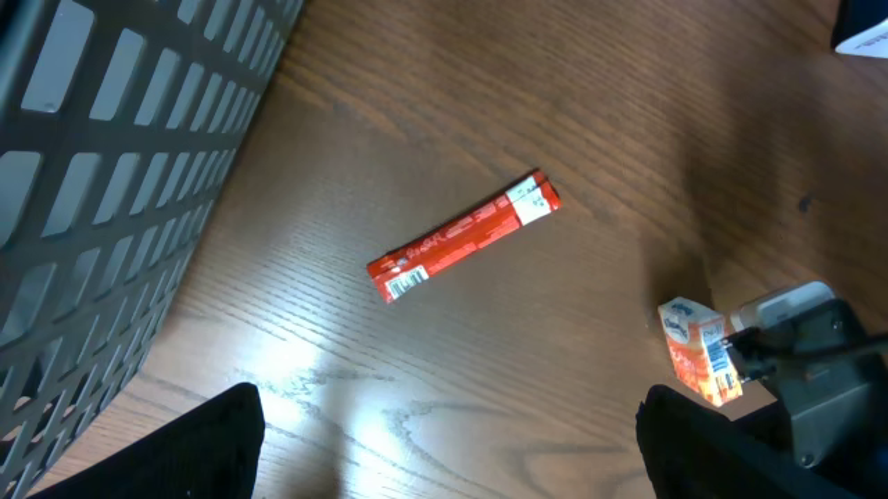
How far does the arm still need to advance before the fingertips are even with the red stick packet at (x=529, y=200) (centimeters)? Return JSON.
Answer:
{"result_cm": 26.3}
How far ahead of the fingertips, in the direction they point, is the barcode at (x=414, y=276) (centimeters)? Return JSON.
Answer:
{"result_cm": 23.6}
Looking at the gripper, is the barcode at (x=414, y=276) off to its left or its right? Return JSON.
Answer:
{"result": "left"}
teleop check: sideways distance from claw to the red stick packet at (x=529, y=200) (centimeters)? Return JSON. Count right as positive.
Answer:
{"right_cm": 6.4}
